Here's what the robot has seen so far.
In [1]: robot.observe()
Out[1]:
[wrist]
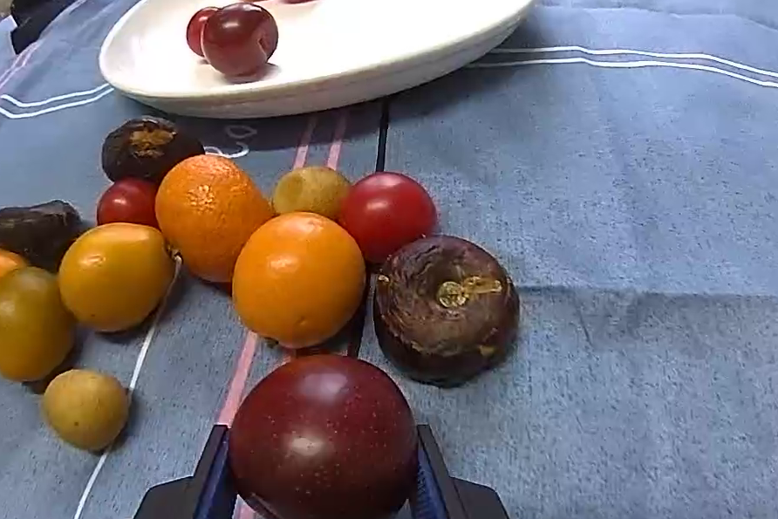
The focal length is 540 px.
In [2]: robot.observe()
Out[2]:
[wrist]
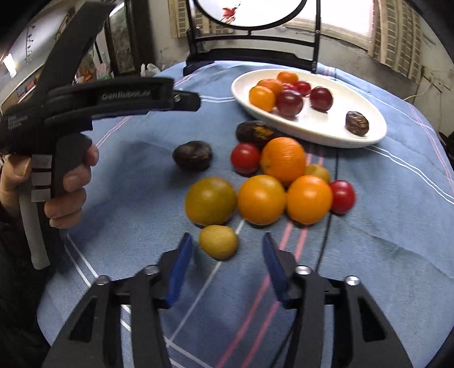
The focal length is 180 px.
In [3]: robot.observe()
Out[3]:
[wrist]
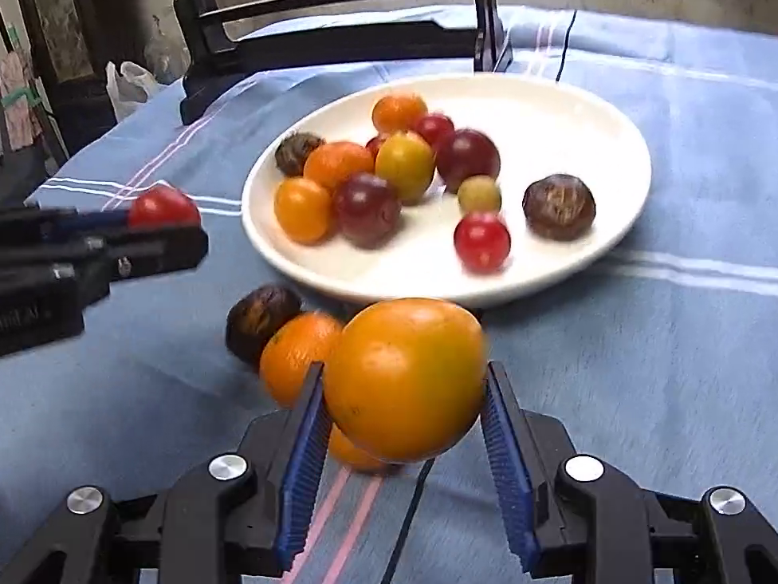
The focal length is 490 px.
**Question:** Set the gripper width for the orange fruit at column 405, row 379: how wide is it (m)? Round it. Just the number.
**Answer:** 0.04

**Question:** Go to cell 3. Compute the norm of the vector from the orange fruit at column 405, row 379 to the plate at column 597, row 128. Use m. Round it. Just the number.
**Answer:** 0.28

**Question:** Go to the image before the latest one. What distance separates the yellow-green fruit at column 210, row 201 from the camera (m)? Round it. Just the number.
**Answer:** 0.12

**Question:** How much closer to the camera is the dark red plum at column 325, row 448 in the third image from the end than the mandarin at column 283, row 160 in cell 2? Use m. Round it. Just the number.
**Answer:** 0.04

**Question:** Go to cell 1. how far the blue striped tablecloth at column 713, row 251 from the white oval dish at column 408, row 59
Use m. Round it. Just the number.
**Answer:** 0.13

